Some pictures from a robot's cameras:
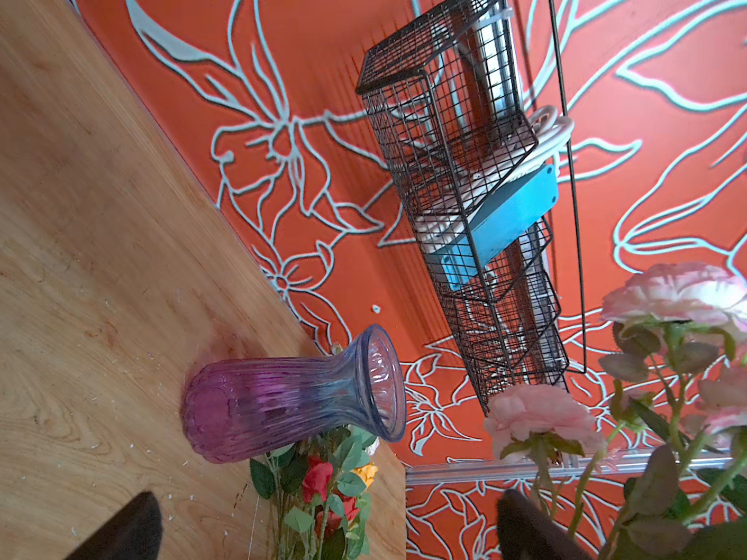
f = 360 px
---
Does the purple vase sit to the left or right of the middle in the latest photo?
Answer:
left
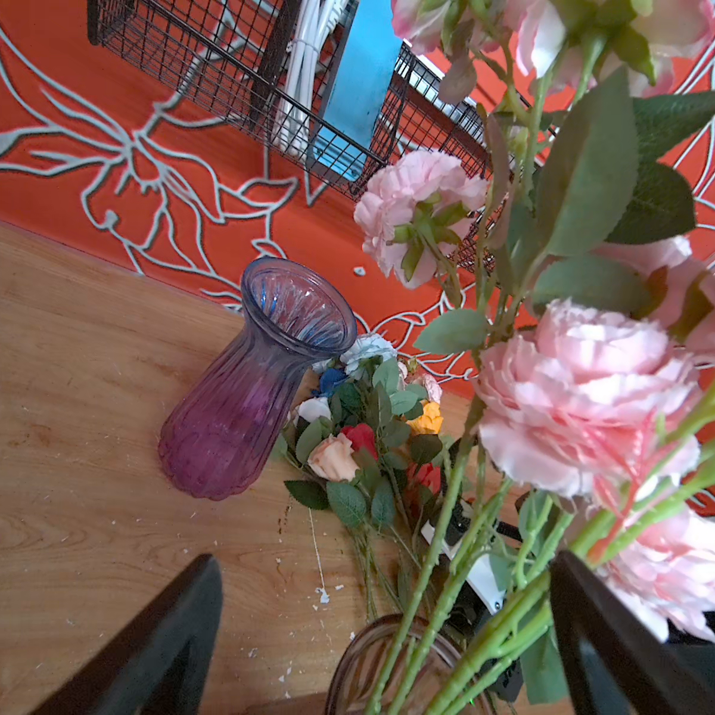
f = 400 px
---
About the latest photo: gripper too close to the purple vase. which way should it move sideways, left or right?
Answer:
right
